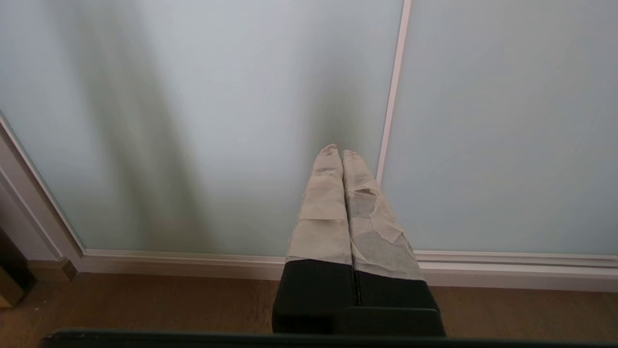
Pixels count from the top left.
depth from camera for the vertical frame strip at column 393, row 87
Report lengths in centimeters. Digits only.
59.5

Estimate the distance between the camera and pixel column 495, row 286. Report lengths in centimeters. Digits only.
91.7

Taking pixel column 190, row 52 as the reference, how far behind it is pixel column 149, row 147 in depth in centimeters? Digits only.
12.7

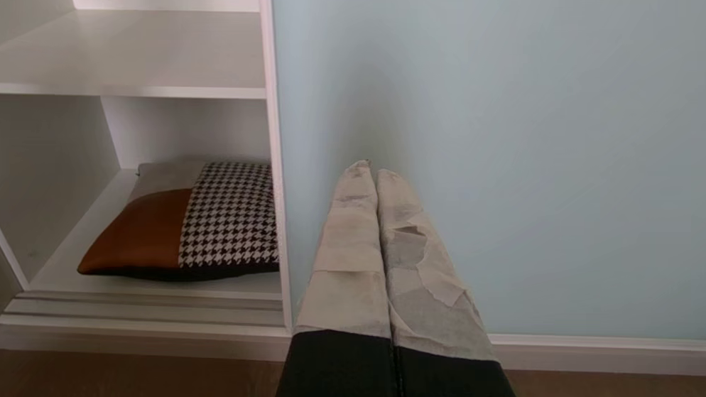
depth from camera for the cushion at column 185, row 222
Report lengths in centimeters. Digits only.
95.5

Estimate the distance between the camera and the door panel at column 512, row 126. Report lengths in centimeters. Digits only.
65.1

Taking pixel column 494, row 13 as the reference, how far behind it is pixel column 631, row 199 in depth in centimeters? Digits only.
16.1

